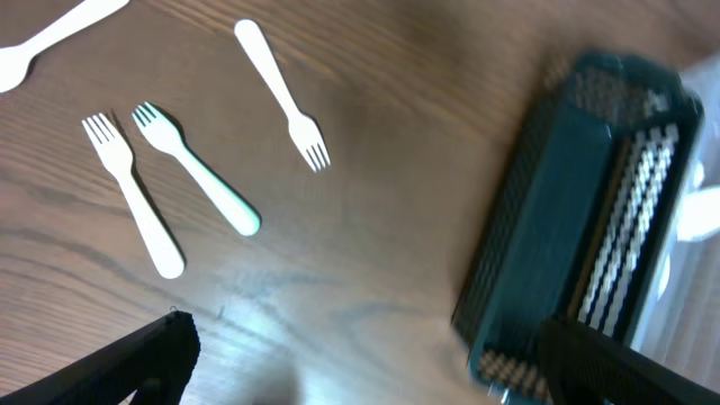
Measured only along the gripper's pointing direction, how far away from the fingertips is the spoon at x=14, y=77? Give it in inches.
11
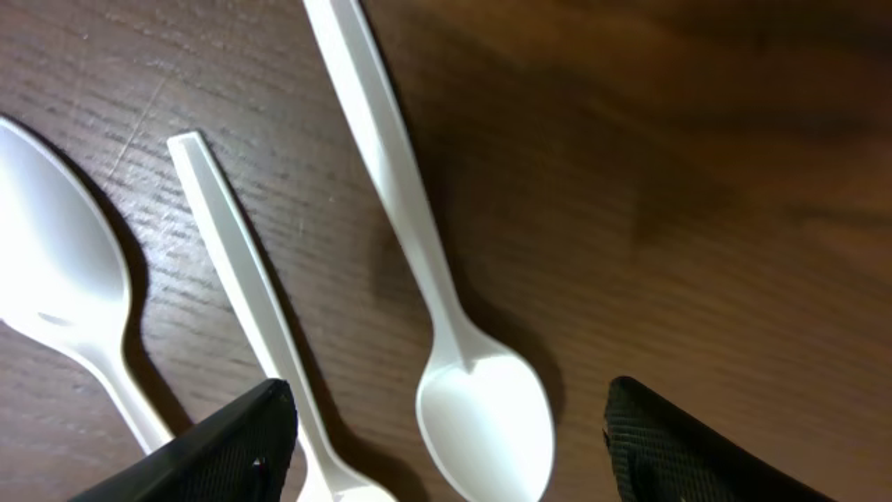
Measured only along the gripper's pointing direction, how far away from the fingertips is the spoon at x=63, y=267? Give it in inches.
1
